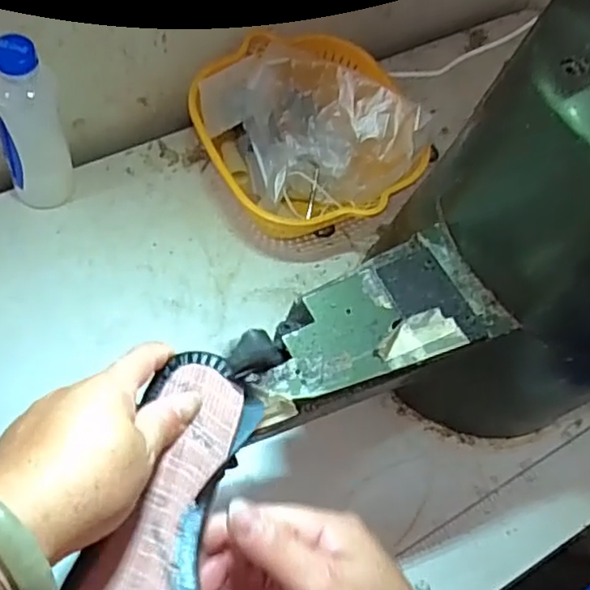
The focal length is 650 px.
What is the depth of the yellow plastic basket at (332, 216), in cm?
62.1
